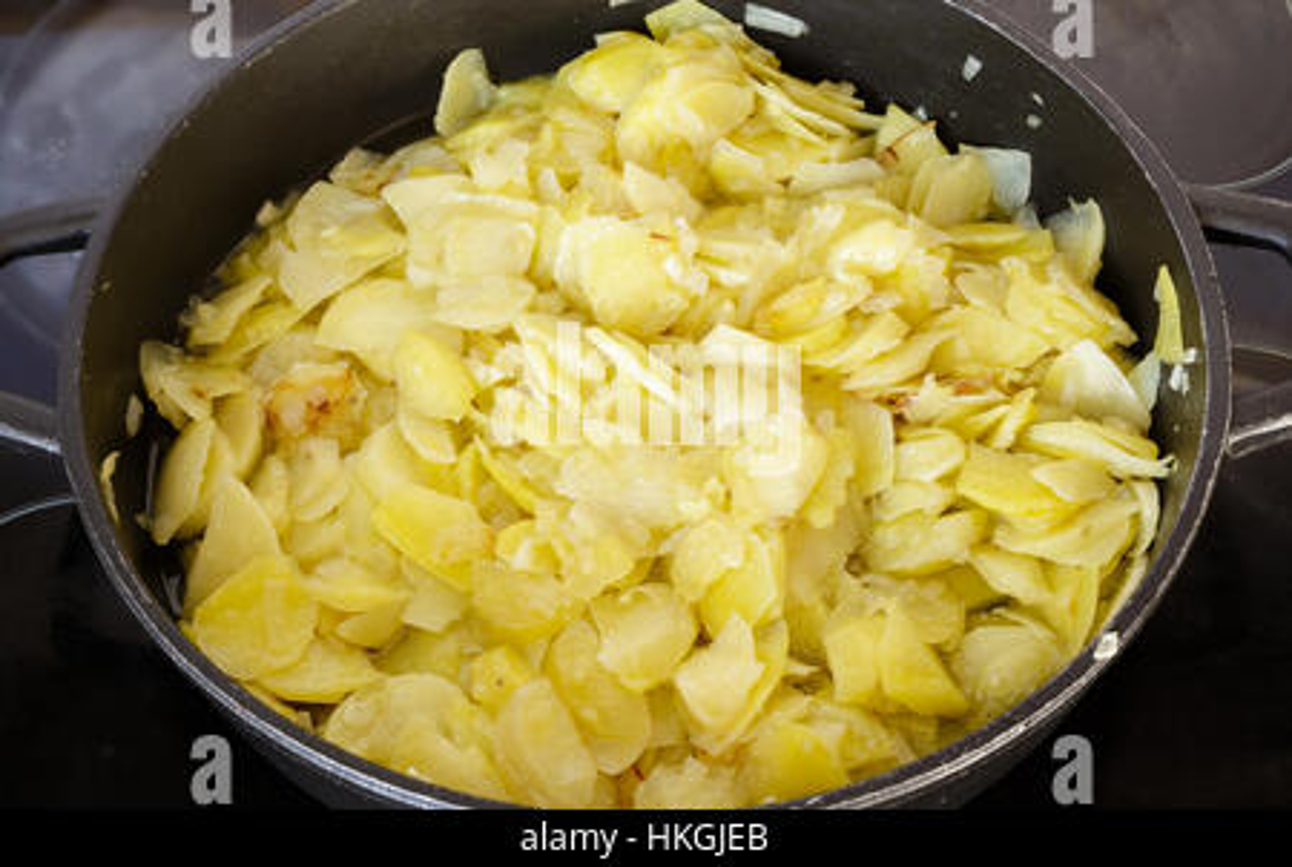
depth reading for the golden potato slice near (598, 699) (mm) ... 514
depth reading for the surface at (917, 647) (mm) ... 516
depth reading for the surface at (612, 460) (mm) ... 537
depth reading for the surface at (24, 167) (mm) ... 688
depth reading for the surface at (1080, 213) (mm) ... 587
